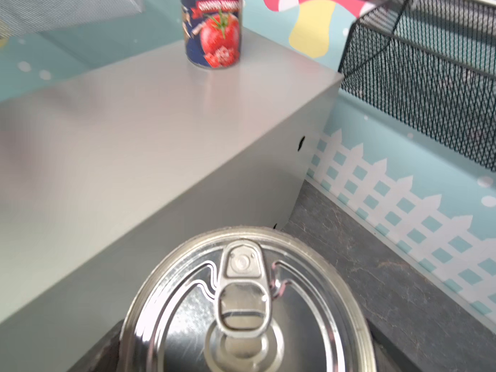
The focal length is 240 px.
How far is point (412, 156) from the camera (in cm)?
49.0
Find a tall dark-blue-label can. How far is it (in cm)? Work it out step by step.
Position in the image: (210, 10)
Edges: (183, 30), (240, 30)
Span in pixels = 240 - 183 = 57 px
Real span ≈ 6.7 cm
Distance from the camera = focal length * real span / span in pixels = 240 * 6.7 / 57 = 28.2 cm
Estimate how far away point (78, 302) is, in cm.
17.1
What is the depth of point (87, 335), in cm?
20.3
